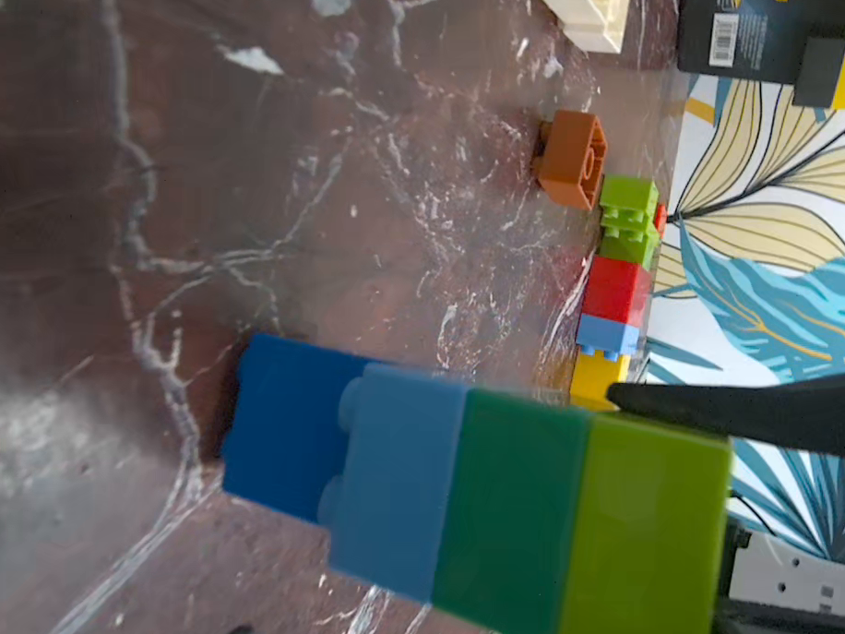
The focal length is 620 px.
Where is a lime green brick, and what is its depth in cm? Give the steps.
Pixel: (641, 580)
Edge pixels: (572, 547), (717, 571)
Apparent span = √((717 − 572)² + (571 − 547)²) = 147 px
Actual span ≈ 1.9 cm
Distance = focal length × actual span ÷ apparent span = 620 × 1.9 ÷ 147 = 8.0 cm
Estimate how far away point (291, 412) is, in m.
0.127
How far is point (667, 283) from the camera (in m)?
0.779
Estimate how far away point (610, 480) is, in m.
0.086
